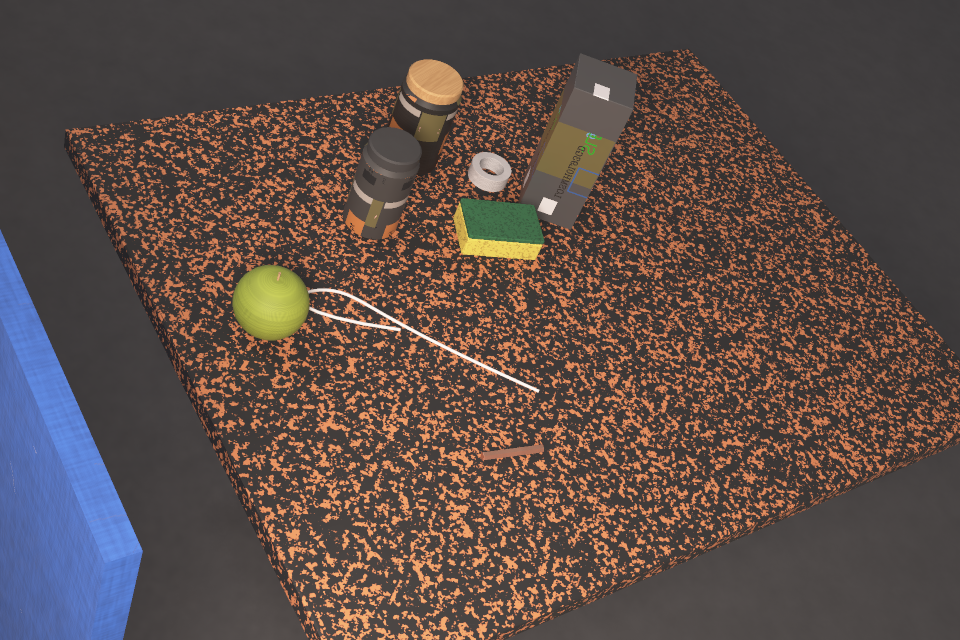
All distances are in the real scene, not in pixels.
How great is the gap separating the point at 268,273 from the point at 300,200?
20.3 cm

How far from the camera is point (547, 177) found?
4.909 ft

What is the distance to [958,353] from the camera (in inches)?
103.87

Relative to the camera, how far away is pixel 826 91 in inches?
124.20

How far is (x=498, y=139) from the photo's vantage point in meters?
1.621

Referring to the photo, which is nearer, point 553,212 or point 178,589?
point 553,212

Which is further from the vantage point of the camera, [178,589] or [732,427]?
[178,589]

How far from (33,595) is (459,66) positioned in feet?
6.857

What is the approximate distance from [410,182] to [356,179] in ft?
0.202

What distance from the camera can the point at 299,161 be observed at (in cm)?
147.8

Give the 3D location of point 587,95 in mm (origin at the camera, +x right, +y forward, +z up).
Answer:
(121, 1404, 252)

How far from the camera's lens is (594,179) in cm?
148.8

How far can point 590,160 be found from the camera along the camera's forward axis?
146.8 centimetres

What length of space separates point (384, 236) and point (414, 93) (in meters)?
0.169

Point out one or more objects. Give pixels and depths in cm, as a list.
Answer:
- sponge [498,229]: 145.8 cm

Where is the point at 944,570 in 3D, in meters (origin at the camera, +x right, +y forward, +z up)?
(0.827, 2.227, -0.446)

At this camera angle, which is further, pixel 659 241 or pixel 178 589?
pixel 178 589

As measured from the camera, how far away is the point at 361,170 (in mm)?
1371
